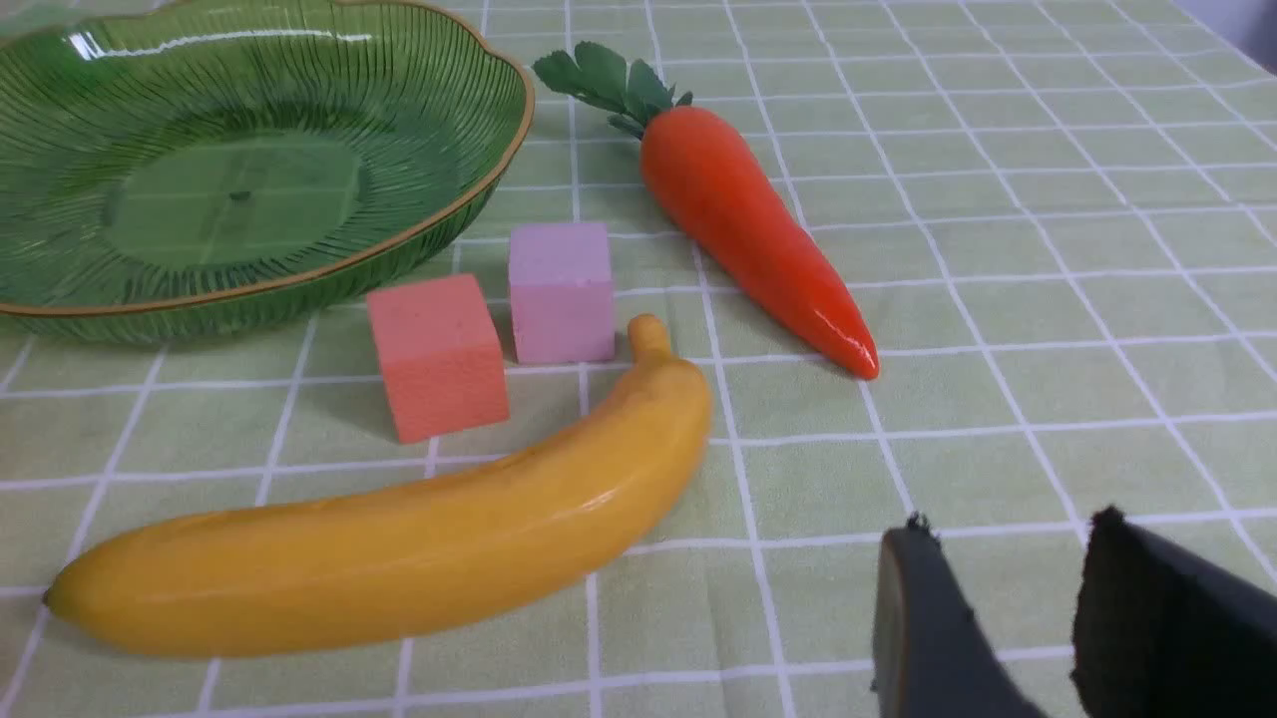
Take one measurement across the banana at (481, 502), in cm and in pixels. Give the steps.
Physical span ≈ 16.6 cm
Endpoints: (127, 652), (709, 407)
Apparent span = √((709 - 127)² + (652 - 407)²) = 631 px
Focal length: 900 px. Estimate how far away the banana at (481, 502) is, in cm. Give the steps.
Depth = focal length × physical span / apparent span = 900 × 16.6 / 631 = 23.7 cm
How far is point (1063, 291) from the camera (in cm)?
35.0
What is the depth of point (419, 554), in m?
0.225
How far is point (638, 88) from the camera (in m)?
0.391
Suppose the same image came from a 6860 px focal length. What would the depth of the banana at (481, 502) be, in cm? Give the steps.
Depth = focal length × physical span / apparent span = 6860 × 16.6 / 631 = 180.5 cm
